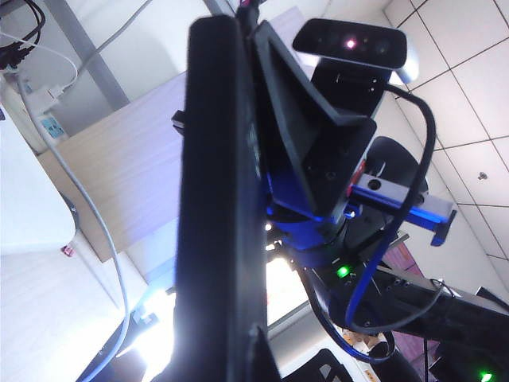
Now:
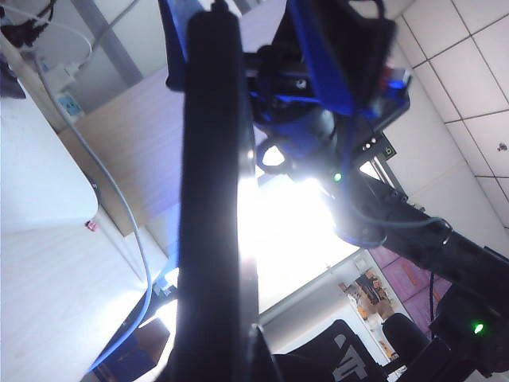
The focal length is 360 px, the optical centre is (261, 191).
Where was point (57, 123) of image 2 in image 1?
[38, 146]
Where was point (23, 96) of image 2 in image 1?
[3, 118]
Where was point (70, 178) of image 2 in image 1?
[47, 202]
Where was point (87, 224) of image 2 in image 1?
[63, 250]
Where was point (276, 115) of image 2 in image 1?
moved
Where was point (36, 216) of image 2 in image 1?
[8, 241]
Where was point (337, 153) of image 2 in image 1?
moved
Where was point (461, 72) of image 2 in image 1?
[441, 103]
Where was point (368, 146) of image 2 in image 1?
moved
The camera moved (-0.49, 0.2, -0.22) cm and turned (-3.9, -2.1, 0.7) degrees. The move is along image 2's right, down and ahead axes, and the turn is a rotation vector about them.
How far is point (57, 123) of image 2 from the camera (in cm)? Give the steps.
Same point in image 1: (38, 146)
Lens distortion: small
Without the rotation = (38, 146) rotated by (3.9, 2.1, -0.7) degrees = (53, 125)
Shift in x = 53 - 57 = -4 px, too small to triangulate
Depth ≈ 58.1 cm
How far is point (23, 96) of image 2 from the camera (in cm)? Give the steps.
Same point in image 1: (3, 118)
Lens distortion: small
Without the rotation = (3, 118) rotated by (3.9, 2.1, -0.7) degrees = (18, 97)
Shift in x = 18 - 23 = -5 px, too small to triangulate
Depth ≈ 40.1 cm
